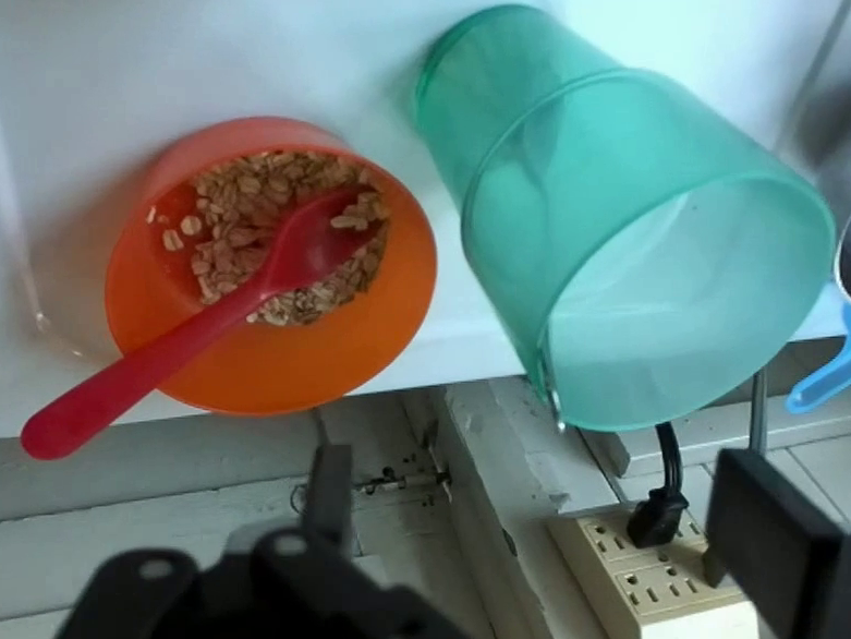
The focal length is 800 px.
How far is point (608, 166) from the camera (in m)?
0.199
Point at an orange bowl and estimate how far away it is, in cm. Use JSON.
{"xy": [277, 369], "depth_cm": 33.3}
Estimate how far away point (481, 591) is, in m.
0.575
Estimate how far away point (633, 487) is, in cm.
61.8
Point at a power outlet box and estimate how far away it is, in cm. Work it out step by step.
Location: (675, 617)
Endpoints: (600, 620), (702, 562)
Span in pixels = √((702 - 600)² + (620 - 562)²) = 117 px
Physical span ≈ 7.3 cm
Distance from the camera = focal length · physical span / span in pixels = 800 · 7.3 / 117 = 49.9 cm
